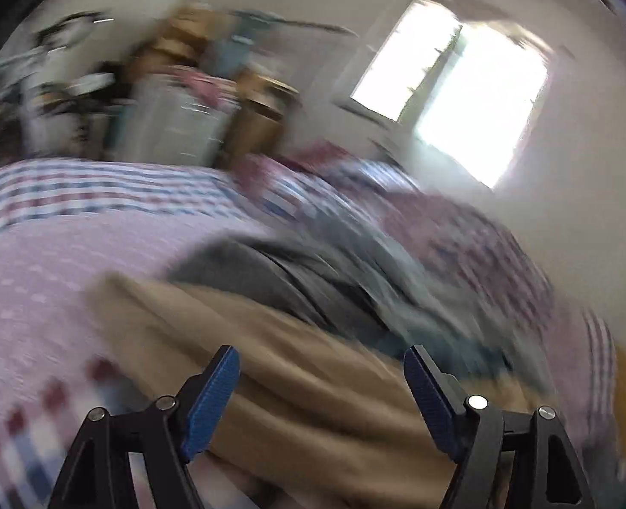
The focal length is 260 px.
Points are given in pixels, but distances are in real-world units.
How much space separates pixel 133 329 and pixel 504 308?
872 millimetres

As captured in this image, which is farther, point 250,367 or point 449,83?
point 449,83

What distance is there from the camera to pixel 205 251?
0.275 meters

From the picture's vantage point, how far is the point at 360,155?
1.269 m

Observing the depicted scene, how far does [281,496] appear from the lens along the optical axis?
0.388 feet

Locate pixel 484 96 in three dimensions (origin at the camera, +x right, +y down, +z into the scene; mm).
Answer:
(904, -884, 1010)

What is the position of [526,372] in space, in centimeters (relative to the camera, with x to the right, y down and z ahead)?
(53.9, 28.0, 44.6)

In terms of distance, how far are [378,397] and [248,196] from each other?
612mm

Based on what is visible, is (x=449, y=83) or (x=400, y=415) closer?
(x=400, y=415)

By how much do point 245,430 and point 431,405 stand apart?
121 mm

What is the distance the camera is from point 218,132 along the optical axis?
1126mm

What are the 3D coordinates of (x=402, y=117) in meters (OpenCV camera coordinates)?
(0.400, -0.639, 1.041)

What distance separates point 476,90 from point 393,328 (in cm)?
144.7

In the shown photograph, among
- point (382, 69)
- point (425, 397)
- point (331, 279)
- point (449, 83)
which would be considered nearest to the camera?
point (425, 397)

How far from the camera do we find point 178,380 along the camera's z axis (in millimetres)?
147

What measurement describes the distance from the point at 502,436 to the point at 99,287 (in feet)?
0.953

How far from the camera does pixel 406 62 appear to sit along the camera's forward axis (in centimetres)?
116.4

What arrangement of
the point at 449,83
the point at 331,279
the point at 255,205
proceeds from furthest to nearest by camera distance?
1. the point at 449,83
2. the point at 255,205
3. the point at 331,279

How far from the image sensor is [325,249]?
44.3cm

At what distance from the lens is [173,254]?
299mm

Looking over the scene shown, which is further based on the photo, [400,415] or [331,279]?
[331,279]

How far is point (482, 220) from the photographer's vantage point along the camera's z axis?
2.577 ft

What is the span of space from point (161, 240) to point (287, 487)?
1.043 feet
